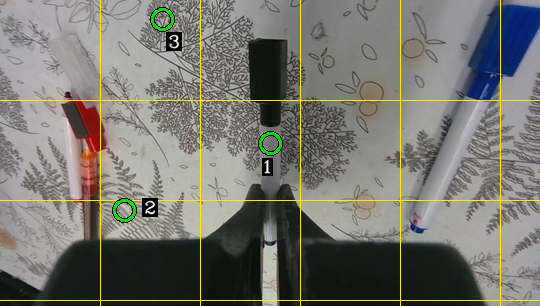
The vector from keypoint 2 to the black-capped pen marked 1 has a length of 15.1 cm.
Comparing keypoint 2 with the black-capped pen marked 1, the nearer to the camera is the black-capped pen marked 1.
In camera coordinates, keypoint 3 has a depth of 13.9 cm.
